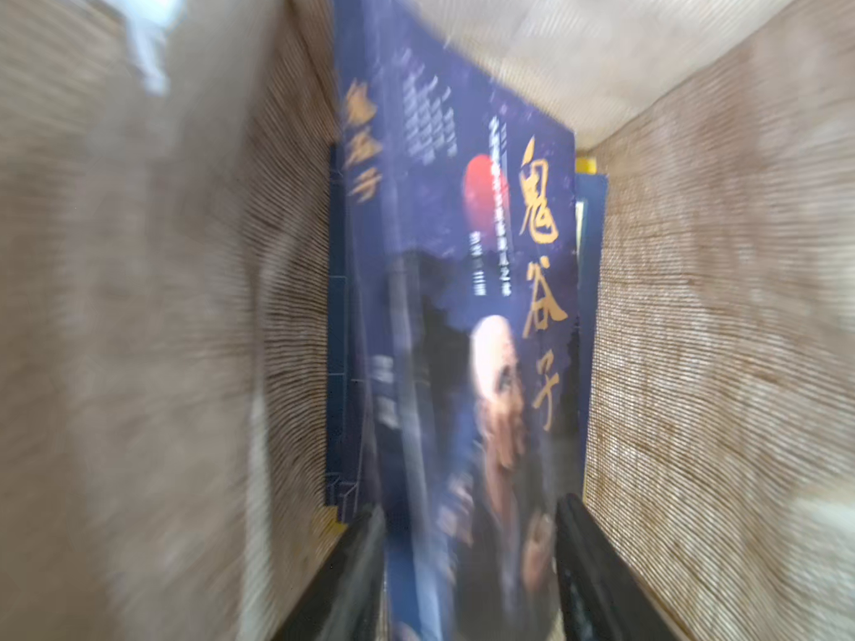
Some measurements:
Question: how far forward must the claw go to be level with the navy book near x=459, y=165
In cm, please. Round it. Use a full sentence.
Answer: The navy book near x=459, y=165 lies ahead of the gripper tips, along the gripper axis, by 5 cm.

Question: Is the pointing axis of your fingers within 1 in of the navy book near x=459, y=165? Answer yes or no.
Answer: No

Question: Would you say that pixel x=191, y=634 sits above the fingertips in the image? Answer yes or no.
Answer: No.

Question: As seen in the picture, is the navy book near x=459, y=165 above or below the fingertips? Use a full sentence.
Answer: The navy book near x=459, y=165 appears above the fingertips in the picture.

